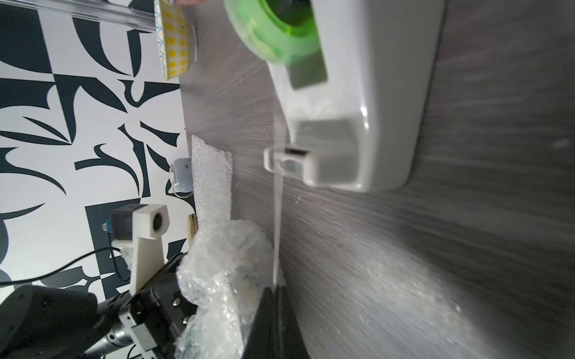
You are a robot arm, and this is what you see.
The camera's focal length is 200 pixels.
The picture puts the spot at (393, 345) at a depth of 9.9 centimeters.
The picture puts the grey tape dispenser near (357, 92) at a depth of 6.2 centimeters.
The picture puts the spot at (186, 48) at a depth of 33.5 centimeters.
The picture puts the spot at (107, 82) at a depth of 55.8 centimeters.
The picture puts the spot at (379, 250) at a depth of 9.9 centimeters.
The picture puts the spot at (493, 234) at a depth of 6.3 centimeters.
The distance between the lens and the spot at (47, 261) is 55.0 centimeters.
